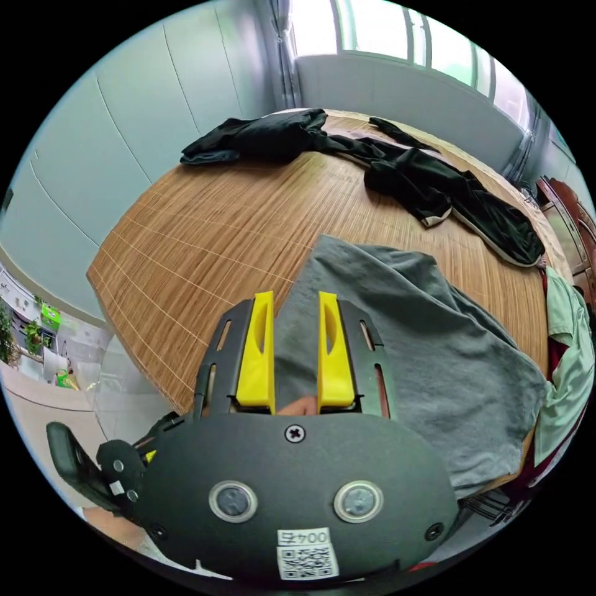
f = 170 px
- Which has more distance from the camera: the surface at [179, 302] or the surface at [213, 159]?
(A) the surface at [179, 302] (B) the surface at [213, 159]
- (B) the surface at [213, 159]
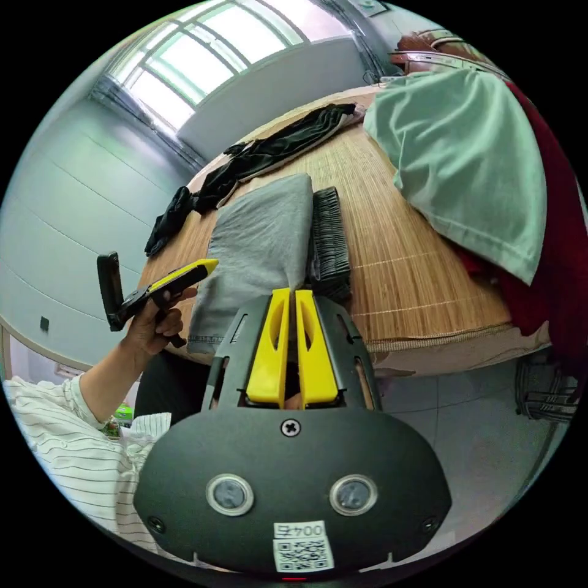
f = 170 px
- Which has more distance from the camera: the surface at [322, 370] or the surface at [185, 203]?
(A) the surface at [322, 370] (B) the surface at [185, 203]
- (B) the surface at [185, 203]
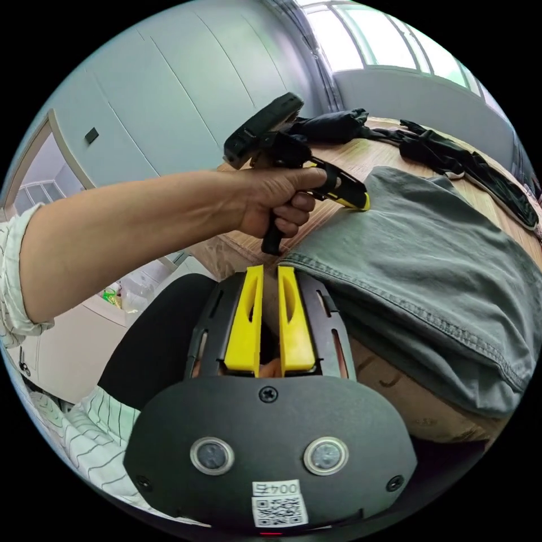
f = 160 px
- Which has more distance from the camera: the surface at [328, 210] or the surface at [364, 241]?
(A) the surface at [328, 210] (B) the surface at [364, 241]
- (A) the surface at [328, 210]
